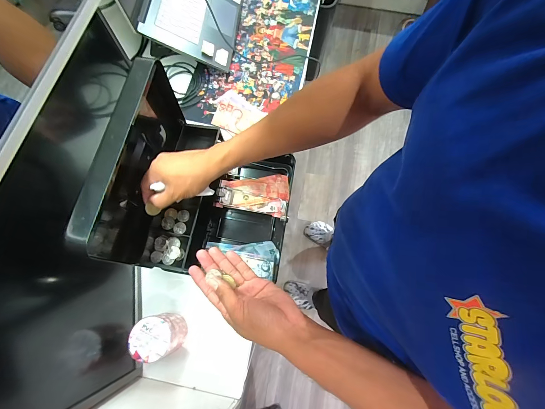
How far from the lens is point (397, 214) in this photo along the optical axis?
0.764ft

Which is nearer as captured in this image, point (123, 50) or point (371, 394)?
point (371, 394)

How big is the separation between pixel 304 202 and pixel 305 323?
115.4cm

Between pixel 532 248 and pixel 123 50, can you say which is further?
pixel 123 50

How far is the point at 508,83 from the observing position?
0.523 feet

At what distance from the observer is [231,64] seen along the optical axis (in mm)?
750

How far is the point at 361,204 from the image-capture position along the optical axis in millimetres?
348

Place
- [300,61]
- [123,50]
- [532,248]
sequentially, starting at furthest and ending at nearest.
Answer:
[300,61] → [123,50] → [532,248]

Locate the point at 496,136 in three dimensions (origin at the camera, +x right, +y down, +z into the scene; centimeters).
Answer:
(13.5, -4.0, 15.7)

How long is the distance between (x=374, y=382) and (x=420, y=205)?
0.230 m

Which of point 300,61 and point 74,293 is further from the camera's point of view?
point 300,61

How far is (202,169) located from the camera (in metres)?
0.391

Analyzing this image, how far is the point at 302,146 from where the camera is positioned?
1.328 feet

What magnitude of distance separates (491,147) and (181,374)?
0.602 metres

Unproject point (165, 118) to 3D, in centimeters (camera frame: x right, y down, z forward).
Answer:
(-22.2, -17.8, 54.6)

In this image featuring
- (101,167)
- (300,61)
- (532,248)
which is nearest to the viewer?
(532,248)

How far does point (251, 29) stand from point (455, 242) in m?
0.854

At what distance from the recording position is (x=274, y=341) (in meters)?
0.323

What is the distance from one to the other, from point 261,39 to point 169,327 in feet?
2.574

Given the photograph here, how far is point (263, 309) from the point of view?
0.331 meters

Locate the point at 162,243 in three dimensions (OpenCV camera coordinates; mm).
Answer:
(-210, 74, 501)

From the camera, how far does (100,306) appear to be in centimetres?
54.6

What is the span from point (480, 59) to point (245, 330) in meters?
0.345
